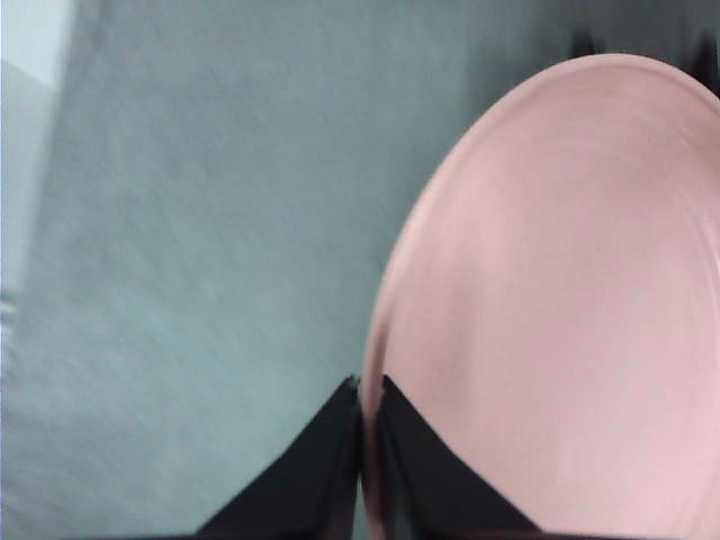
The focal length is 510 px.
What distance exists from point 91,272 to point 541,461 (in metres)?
0.42

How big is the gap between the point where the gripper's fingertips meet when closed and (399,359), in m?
0.02

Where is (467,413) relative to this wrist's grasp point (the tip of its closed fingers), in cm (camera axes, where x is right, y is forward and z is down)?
(2.9, 2.9, 1.3)

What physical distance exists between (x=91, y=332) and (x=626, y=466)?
0.42 meters

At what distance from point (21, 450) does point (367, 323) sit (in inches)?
12.62

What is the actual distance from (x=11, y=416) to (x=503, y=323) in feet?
1.52

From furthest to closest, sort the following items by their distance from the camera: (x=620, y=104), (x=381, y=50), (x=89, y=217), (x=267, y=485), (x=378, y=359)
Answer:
(x=89, y=217)
(x=381, y=50)
(x=620, y=104)
(x=378, y=359)
(x=267, y=485)

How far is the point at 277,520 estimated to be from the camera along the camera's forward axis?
7.0cm

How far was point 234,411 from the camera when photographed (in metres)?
0.40

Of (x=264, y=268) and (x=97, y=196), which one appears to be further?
(x=97, y=196)

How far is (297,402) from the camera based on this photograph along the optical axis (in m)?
0.39

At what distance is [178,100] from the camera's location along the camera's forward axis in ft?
1.51

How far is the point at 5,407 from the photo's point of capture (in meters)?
0.44

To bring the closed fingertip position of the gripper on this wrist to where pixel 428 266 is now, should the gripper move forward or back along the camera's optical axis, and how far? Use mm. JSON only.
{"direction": "forward", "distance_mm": 25}

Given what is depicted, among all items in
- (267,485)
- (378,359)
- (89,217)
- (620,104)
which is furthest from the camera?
(89,217)

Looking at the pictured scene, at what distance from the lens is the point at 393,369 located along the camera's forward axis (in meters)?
0.14

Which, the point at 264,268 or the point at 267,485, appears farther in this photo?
the point at 264,268

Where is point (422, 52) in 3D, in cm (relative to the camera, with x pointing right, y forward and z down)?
(4.3, 40.8, -17.4)

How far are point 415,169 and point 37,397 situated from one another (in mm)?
376

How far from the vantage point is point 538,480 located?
0.16 m

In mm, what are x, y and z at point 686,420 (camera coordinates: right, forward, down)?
(122, 196, 57)

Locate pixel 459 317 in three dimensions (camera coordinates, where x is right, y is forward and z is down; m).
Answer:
(0.028, 0.154, 0.014)

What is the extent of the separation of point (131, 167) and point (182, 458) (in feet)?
0.84

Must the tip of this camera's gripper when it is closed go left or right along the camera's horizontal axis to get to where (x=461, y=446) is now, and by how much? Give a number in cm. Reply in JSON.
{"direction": "right", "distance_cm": 2.7}

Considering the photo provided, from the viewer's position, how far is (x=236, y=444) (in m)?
0.39

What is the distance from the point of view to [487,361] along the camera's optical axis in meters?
0.16
